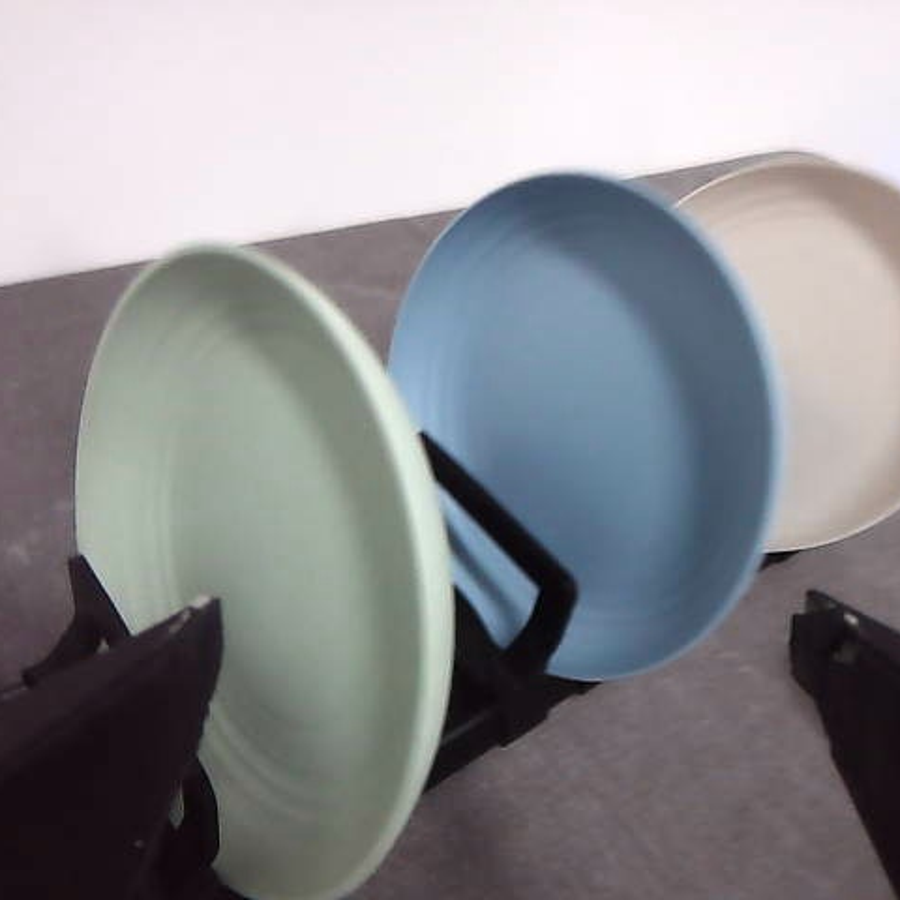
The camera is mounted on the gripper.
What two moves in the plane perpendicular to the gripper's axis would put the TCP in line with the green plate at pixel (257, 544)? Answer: left: 8.6 centimetres; down: 5.9 centimetres
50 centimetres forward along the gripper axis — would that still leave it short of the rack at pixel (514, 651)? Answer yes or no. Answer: no
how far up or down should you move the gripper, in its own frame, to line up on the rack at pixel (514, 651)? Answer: down: 13.0 centimetres
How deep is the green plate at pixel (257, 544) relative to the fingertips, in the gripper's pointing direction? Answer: 14.5 centimetres
